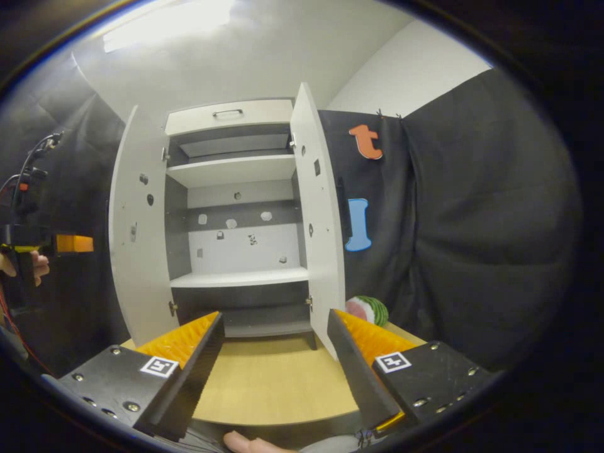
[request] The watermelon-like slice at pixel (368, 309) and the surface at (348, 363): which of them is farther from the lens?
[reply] In this photo, of the watermelon-like slice at pixel (368, 309) and the surface at (348, 363), the more distant one is the watermelon-like slice at pixel (368, 309).
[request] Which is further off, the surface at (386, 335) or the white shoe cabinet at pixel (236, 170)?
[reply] When the surface at (386, 335) and the white shoe cabinet at pixel (236, 170) are compared by camera distance, the farther is the white shoe cabinet at pixel (236, 170).
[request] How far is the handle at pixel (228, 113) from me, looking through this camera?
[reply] Along the camera's viewing axis, the handle at pixel (228, 113) is 23.1in out.
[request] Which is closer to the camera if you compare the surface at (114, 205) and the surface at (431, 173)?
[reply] Comparing how far the surface at (114, 205) and the surface at (431, 173) are from the camera, the nearer is the surface at (114, 205).
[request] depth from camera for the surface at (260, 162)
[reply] The surface at (260, 162) sits 25.3in from the camera.
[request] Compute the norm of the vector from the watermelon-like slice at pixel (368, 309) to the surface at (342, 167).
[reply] Straight-line distance, the watermelon-like slice at pixel (368, 309) to the surface at (342, 167): 31.0in.
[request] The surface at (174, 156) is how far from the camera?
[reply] Measured from the camera, the surface at (174, 156) is 23.9in away.
